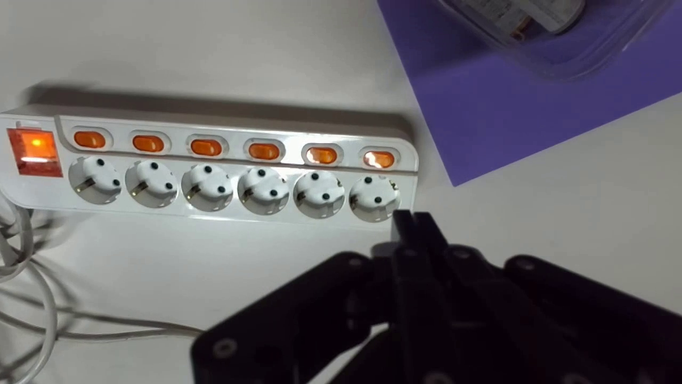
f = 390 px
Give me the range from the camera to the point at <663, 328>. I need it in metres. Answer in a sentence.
The camera sees the point at <663, 328> at a depth of 0.094 metres.
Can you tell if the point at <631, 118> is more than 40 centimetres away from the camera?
no
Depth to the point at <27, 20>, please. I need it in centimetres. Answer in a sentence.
In this image, the depth of the point at <27, 20> is roughly 28.0 centimetres.
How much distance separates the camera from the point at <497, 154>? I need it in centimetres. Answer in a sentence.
The z-distance from the camera to the point at <497, 154> is 32.0 centimetres.
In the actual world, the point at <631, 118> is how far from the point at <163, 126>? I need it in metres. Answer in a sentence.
The actual distance between the point at <631, 118> and the point at <163, 126> is close to 0.356 metres.
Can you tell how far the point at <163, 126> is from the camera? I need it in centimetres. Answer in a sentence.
The point at <163, 126> appears at a camera distance of 27.9 centimetres.
